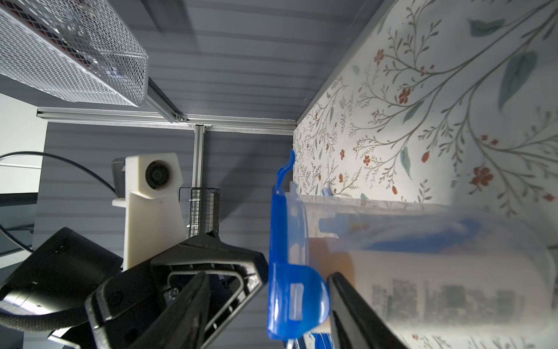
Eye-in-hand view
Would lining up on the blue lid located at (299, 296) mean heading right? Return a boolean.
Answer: True
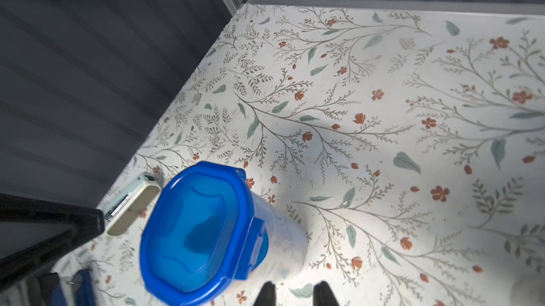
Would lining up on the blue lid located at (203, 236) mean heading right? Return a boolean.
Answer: False
